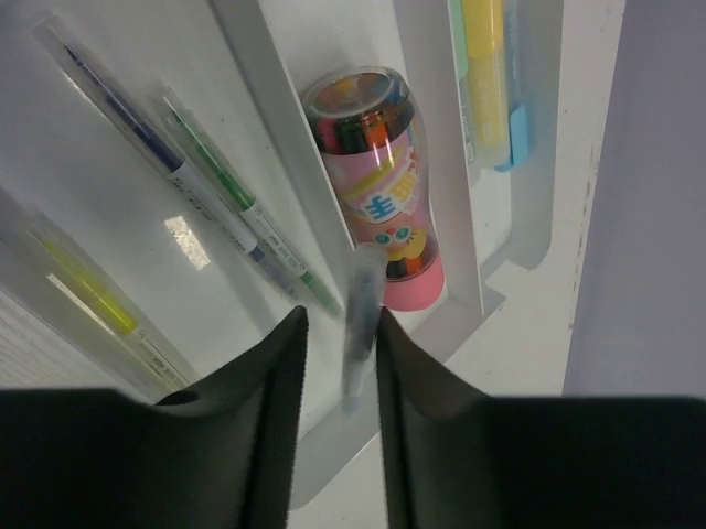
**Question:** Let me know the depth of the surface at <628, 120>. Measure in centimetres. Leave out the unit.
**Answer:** 40.9

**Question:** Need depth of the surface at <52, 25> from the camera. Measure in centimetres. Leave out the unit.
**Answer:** 12.1

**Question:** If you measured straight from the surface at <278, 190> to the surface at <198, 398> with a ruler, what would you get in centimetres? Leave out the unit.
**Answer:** 13.1

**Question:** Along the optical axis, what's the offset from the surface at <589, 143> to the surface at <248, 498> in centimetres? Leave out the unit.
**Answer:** -31.6

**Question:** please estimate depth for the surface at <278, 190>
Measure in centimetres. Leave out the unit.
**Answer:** 19.2

